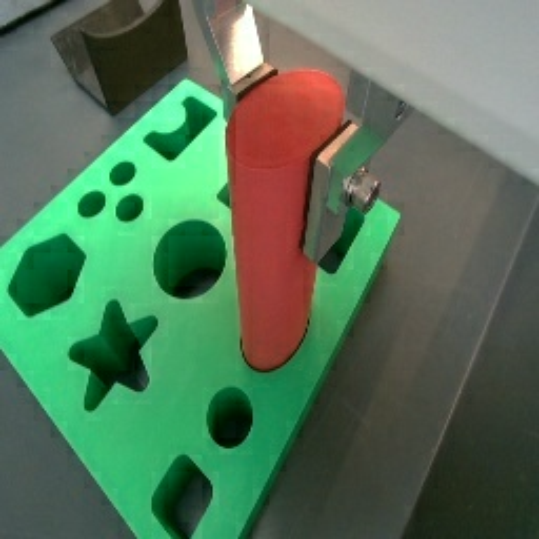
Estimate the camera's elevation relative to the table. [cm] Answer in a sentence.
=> It's 24.0 cm up.
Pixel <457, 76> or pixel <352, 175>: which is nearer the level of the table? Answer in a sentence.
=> It's pixel <352, 175>.
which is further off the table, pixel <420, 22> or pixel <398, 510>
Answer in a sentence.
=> It's pixel <420, 22>.
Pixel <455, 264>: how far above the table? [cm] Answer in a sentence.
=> Its height is 0.0 cm.
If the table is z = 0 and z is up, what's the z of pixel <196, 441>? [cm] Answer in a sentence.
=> Its height is 4.9 cm.
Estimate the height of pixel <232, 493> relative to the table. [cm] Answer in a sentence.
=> Its height is 4.9 cm.
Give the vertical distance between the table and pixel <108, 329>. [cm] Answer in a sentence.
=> It's 4.0 cm up.
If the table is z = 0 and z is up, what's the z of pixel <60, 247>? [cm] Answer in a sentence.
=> Its height is 4.0 cm.
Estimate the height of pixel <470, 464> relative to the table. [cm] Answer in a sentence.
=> Its height is 3.2 cm.
